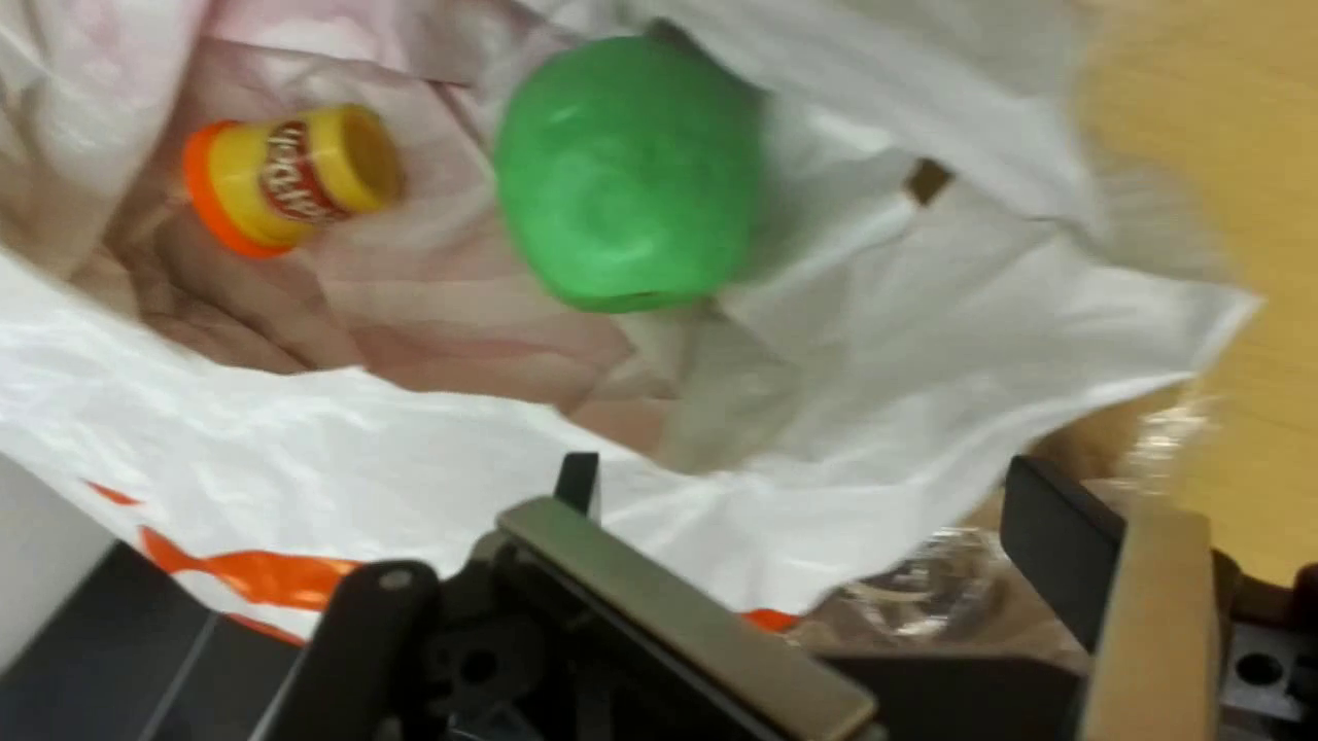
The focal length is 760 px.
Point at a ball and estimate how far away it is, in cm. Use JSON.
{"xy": [628, 175], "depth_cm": 19.3}
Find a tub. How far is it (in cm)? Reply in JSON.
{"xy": [295, 181], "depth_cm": 25.5}
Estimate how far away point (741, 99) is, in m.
0.210
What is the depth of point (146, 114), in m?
0.259
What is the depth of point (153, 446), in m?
0.213
